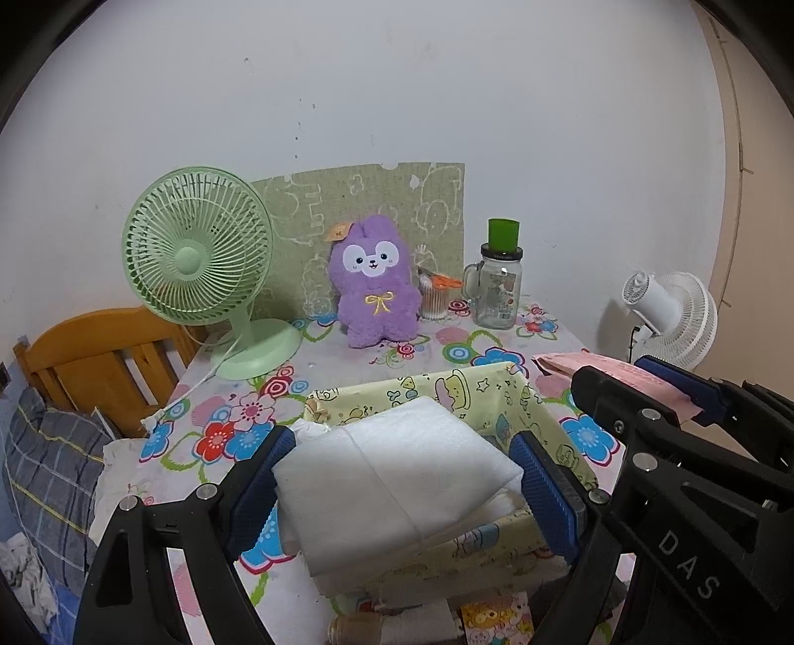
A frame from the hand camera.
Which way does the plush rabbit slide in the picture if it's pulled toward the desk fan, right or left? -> left
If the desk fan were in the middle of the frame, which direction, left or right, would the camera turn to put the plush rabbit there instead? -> right
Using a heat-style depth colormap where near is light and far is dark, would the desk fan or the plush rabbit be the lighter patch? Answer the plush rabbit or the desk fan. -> the desk fan
